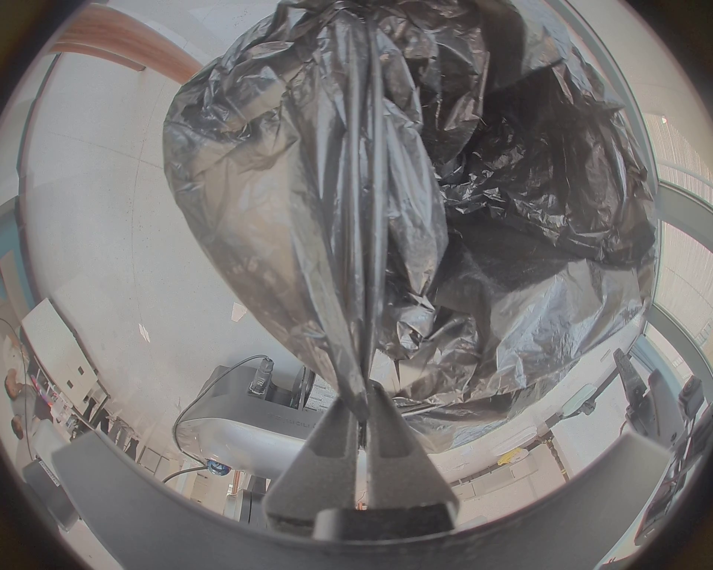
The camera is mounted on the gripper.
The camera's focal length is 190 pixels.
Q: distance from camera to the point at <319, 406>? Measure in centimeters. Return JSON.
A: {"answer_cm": 33.0}
